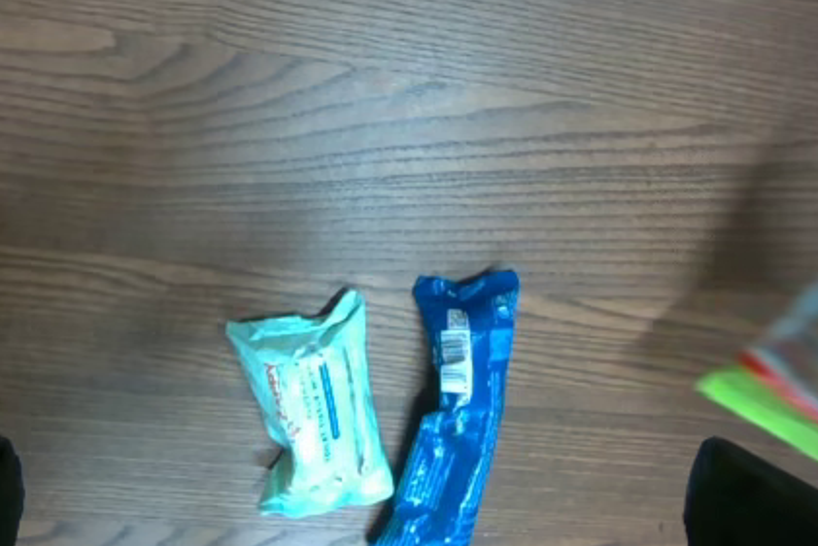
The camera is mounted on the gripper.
(1) How far ahead of the fingertips, along the approach axis, is the snack bag at (300, 352)? Tell me briefly.
Solution: Roughly 21.1 cm ahead of the tips.
(2) Measure the sideways offset of the snack bag at (300, 352) from the jaws. Tell me briefly.
Solution: Roughly 2.4 cm left for the snack bag at (300, 352).
(3) By how much, and which way, is the blue packet at (465, 307) off to the side of the gripper? Tell me briefly.
Solution: 7.0 cm right or so.
(4) how far forward along the gripper's pointing direction is the blue packet at (465, 307) relative to the finger tips
Tell me briefly.
Solution: About 24.3 cm.
